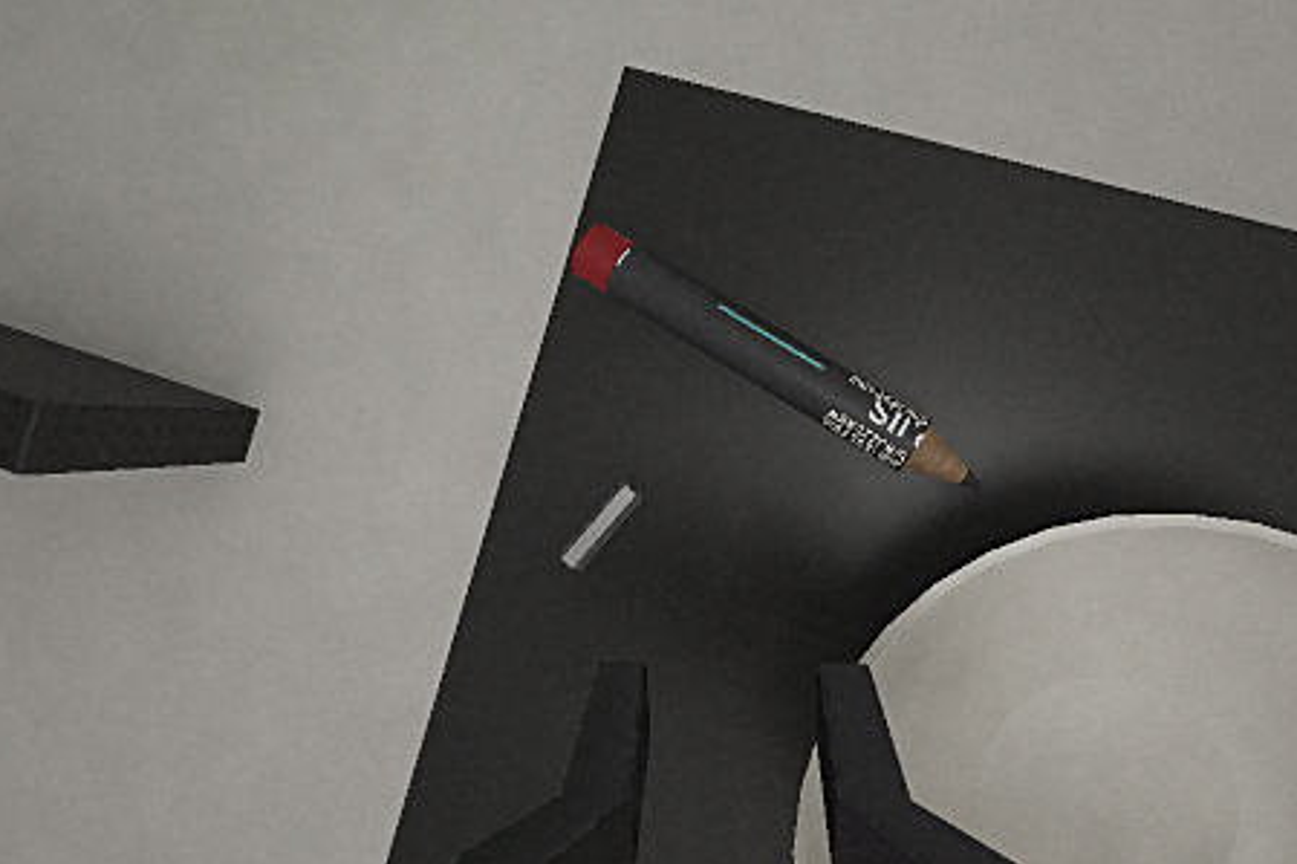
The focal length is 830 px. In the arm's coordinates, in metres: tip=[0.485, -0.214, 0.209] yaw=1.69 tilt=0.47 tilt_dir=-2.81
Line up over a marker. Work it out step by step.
Marker: at (766, 356)
Where the gripper would land: (771, 581)
Error right in the picture ≈ 0.001 m
Error up in the picture ≈ 0.072 m
Picture right, in the arm's axes = (cos(yaw), sin(yaw)) = (cos(1.69), sin(1.69)) = (-0.119, 0.993)
Picture up, in the arm's axes = (-sin(yaw), cos(yaw)) = (-0.993, -0.119)
Move = error right × picture right + error up × picture up = 0.001 × (-0.119, 0.993) + 0.072 × (-0.993, -0.119) = (-0.072, -0.008) m
Target = tip + move = (0.485, -0.214) + (-0.072, -0.008) = (0.413, -0.222) m
Length of the move = √((-0.072)² + (-0.008)²) = 0.072 m
Lined up already (within 0.02 m)? 0.072 ≥ 0.02, so no
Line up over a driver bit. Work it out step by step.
Driver bit: at (602, 527)
Where the gripper would land: (771, 581)
Error right in the picture ≈ -0.054 m
Error up in the picture ≈ 0.019 m
Picture right, in the arm's axes = (cos(yaw), sin(yaw)) = (cos(1.69), sin(1.69)) = (-0.119, 0.993)
Picture up, in the arm's axes = (-sin(yaw), cos(yaw)) = (-0.993, -0.119)
Move = error right × picture right + error up × picture up = -0.054 × (-0.119, 0.993) + 0.019 × (-0.993, -0.119) = (-0.012, -0.056) m
Target = tip + move = (0.485, -0.214) + (-0.012, -0.056) = (0.473, -0.270) m
Length of the move = √((-0.012)² + (-0.056)²) = 0.057 m
Lined up already (within 0.02 m)? 0.057 ≥ 0.02, so no
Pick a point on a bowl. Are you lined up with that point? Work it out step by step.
Bowl: at (1220, 738)
Where the gripper would land: (771, 581)
Error right in the picture ≈ 0.133 m
Error up in the picture ≈ -0.042 m
Picture right, in the arm's axes = (cos(yaw), sin(yaw)) = (cos(1.69), sin(1.69)) = (-0.119, 0.993)
Picture up, in the arm's axes = (-sin(yaw), cos(yaw)) = (-0.993, -0.119)
Move = error right × picture right + error up × picture up = 0.133 × (-0.119, 0.993) + (-0.042) × (-0.993, -0.119) = (0.026, 0.137) m
Target = tip + move = (0.485, -0.214) + (0.026, 0.137) = (0.511, -0.077) m
Length of the move = √(0.026² + 0.137²) = 0.139 m
Lined up (within 0.02 m)? 0.139 ≥ 0.02, so no
